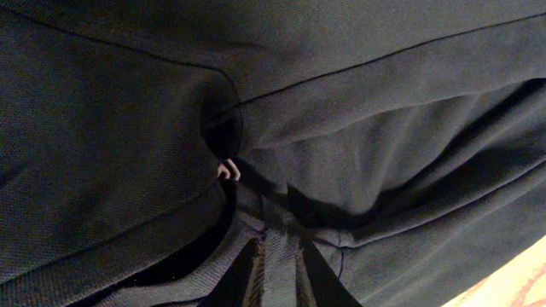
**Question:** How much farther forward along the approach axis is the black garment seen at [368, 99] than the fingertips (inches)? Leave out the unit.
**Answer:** 2.5

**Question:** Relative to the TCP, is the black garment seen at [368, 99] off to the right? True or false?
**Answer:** True

